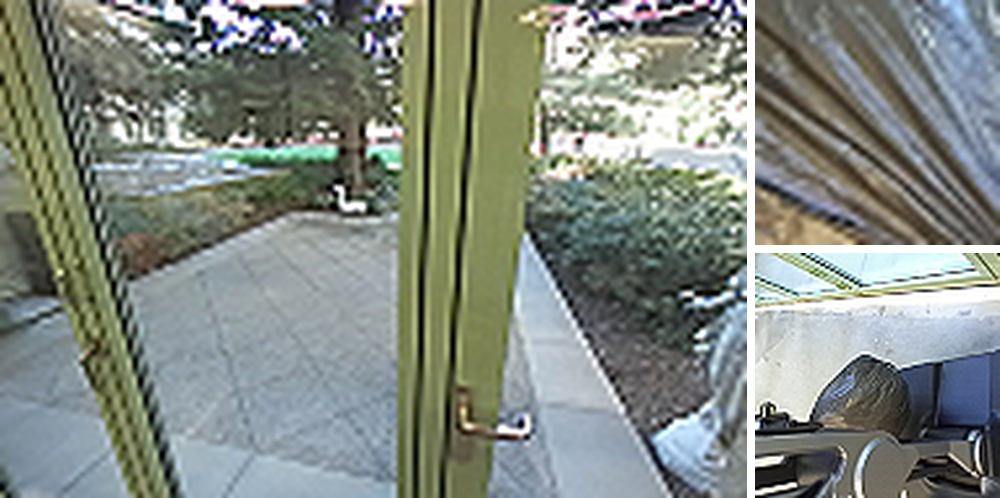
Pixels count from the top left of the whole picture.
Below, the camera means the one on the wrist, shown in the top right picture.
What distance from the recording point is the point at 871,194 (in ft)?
0.424

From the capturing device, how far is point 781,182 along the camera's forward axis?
0.141m

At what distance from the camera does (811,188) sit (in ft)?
0.430

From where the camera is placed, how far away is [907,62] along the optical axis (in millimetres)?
137

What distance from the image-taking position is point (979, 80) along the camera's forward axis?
0.130 meters

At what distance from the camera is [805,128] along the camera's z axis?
138mm

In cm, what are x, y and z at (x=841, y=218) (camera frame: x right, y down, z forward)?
(-0.8, 2.2, 13.1)

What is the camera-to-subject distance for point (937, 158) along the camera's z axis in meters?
0.127

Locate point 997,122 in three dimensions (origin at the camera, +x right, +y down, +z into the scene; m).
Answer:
(0.029, 0.000, 0.128)

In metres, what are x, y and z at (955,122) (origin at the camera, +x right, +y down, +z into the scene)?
(0.018, 0.000, 0.127)

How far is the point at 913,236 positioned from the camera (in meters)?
0.128

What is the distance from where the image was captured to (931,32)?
0.140m
